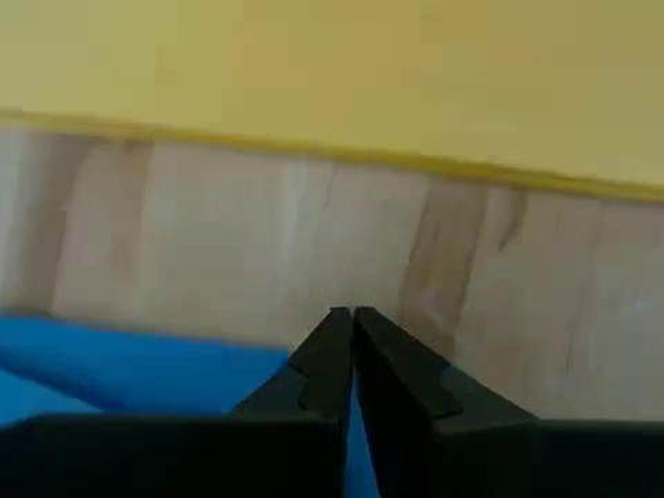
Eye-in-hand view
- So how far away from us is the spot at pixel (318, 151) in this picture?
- about 118 mm
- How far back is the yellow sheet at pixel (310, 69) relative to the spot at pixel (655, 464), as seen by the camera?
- about 81 mm
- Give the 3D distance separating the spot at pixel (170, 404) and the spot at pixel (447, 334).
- about 76 mm
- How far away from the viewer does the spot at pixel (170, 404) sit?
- about 118 mm
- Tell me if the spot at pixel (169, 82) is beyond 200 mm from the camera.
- no
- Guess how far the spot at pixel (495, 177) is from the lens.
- about 112 mm
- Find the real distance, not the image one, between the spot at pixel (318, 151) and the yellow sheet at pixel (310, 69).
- about 21 mm
